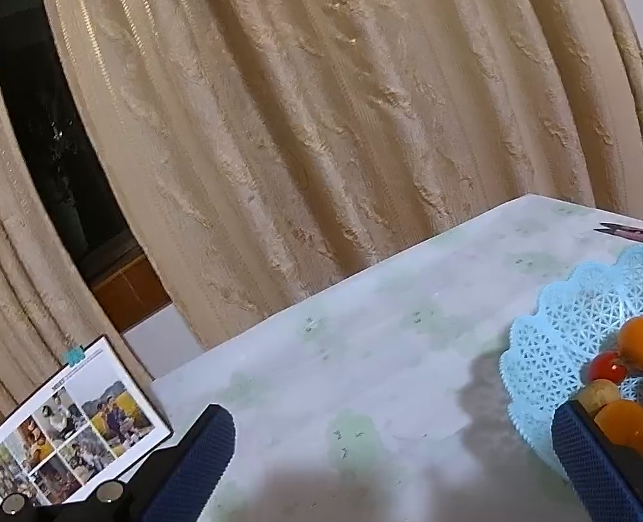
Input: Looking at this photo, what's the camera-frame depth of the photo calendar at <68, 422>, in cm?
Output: 38.1 cm
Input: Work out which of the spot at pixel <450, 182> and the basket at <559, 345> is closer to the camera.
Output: the basket at <559, 345>
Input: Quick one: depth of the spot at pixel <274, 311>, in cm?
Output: 74.7 cm
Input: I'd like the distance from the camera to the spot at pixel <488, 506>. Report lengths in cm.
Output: 18.1 cm
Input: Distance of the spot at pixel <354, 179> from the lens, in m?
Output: 0.760 m
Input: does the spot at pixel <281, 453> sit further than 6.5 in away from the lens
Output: yes
